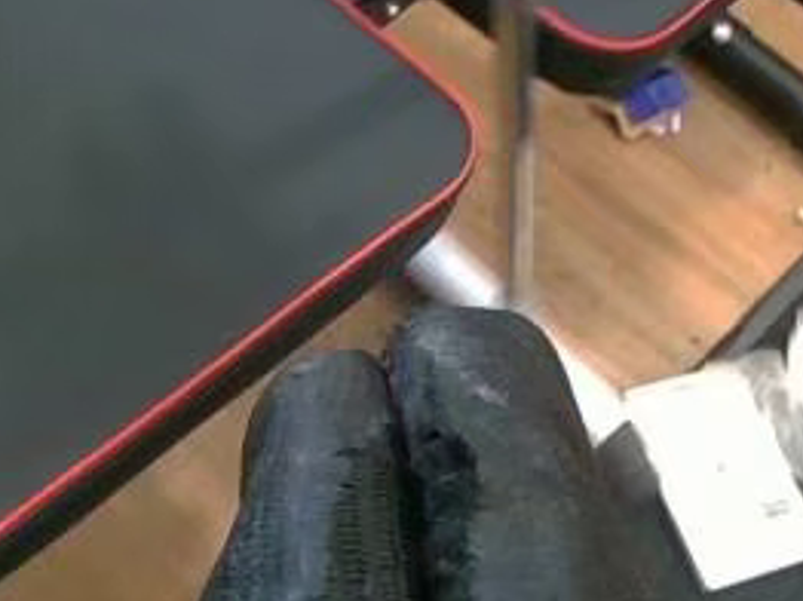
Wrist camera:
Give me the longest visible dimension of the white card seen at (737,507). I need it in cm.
Around 14.0 cm.
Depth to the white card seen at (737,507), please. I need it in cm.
Around 85.3 cm.
